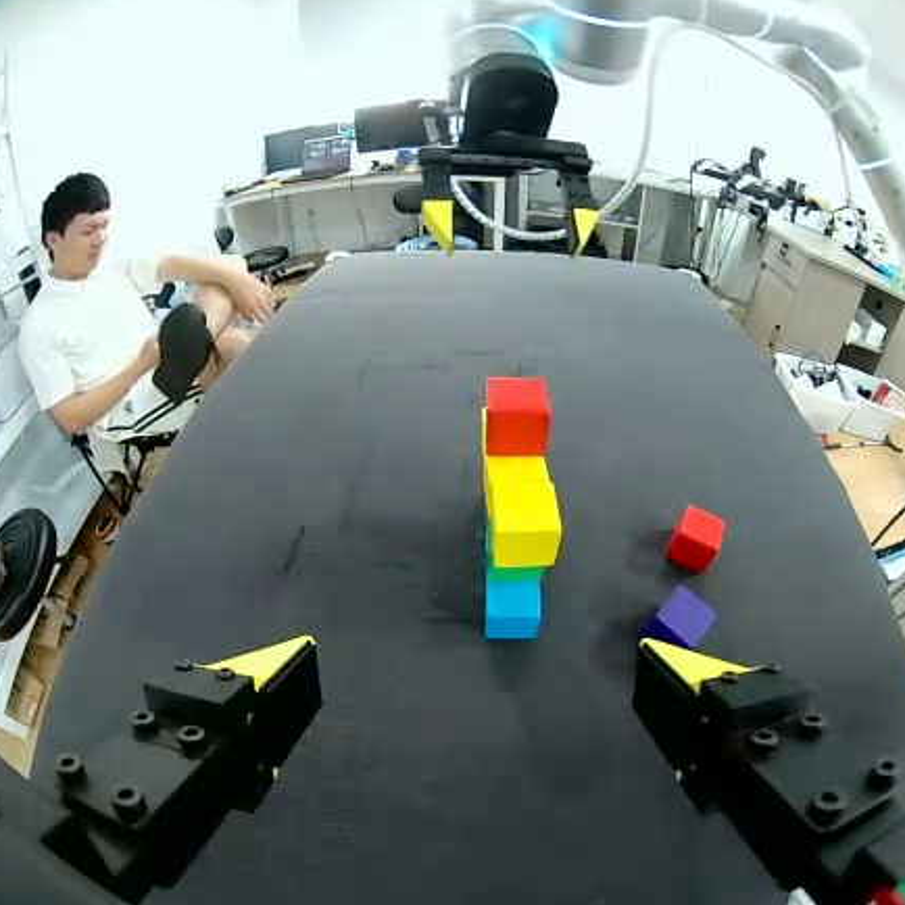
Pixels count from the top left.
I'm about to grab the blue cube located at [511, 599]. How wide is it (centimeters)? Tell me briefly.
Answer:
To fit around the blue cube located at [511, 599], the fingers should spread 3.0cm.
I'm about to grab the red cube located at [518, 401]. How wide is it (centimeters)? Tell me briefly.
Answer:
To fit around the red cube located at [518, 401], the fingers should spread 3.0cm.
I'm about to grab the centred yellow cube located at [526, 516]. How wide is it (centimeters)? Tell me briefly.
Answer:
To fit around the centred yellow cube located at [526, 516], the fingers should spread 3.3cm.
